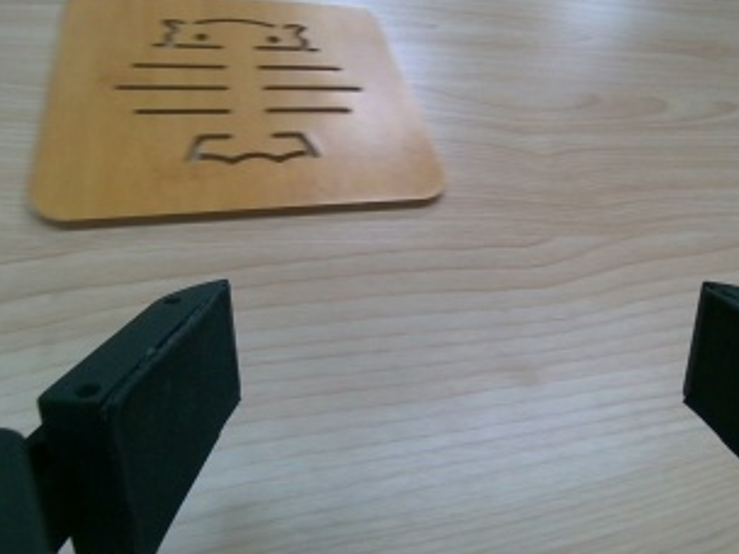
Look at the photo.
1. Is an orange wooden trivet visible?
Yes
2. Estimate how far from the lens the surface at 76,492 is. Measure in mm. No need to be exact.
67 millimetres
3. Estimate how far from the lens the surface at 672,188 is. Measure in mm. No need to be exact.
227 millimetres
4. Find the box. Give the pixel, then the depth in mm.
Not in frame
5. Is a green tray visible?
No
